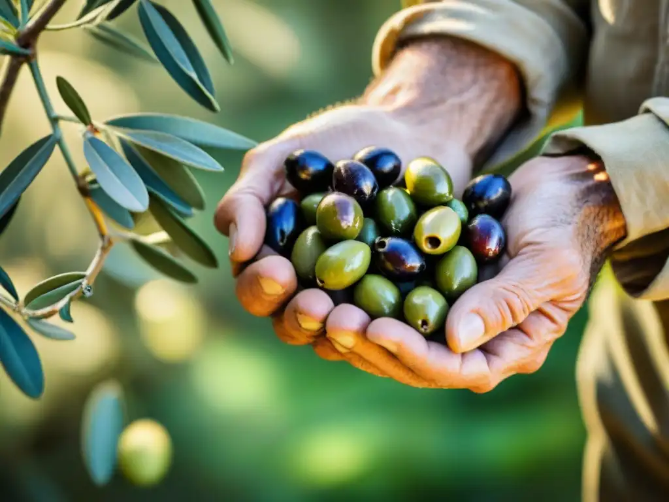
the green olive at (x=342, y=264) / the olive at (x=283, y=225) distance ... 3.5 cm
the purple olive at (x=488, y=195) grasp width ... 1.9 cm
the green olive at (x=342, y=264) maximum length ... 2.5 cm
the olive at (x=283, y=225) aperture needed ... 1.5 cm
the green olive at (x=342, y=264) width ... 1.7 cm
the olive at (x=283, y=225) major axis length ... 2.3 cm
